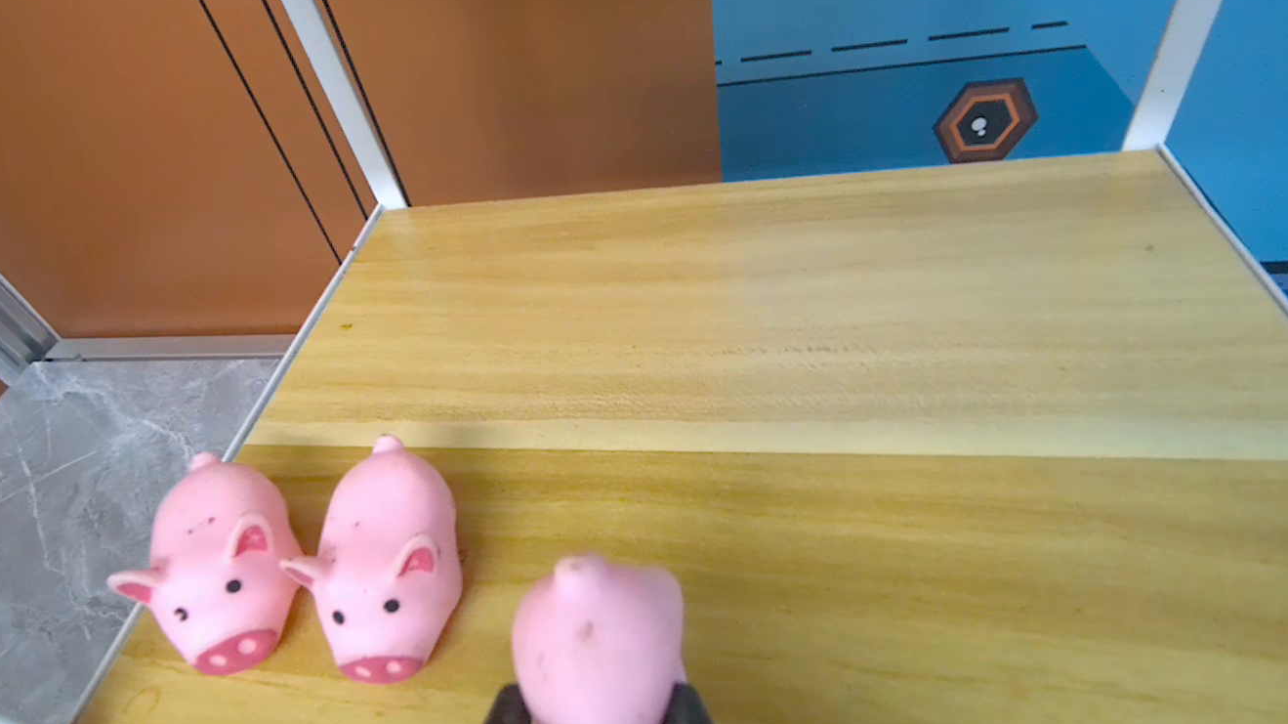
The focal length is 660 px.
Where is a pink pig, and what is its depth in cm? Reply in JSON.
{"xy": [212, 586], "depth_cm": 14.4}
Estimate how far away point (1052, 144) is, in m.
0.341
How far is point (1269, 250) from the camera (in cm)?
36.2
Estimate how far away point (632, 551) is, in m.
0.157
